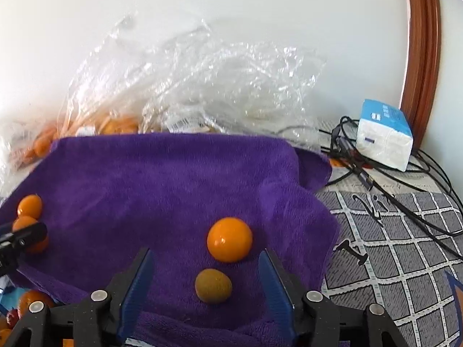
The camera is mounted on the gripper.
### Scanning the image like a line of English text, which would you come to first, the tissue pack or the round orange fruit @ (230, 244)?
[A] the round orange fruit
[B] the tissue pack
[A] the round orange fruit

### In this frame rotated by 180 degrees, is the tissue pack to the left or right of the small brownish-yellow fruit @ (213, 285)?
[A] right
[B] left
[B] left

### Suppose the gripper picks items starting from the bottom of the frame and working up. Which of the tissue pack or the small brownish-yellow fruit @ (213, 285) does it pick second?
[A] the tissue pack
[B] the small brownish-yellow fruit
[A] the tissue pack

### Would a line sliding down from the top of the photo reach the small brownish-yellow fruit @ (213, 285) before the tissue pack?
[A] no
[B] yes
[A] no

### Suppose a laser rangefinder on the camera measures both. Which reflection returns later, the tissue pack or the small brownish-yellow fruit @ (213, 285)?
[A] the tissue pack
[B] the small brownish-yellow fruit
[A] the tissue pack

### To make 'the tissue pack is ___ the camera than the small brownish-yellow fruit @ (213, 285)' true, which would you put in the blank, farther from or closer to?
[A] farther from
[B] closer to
[A] farther from

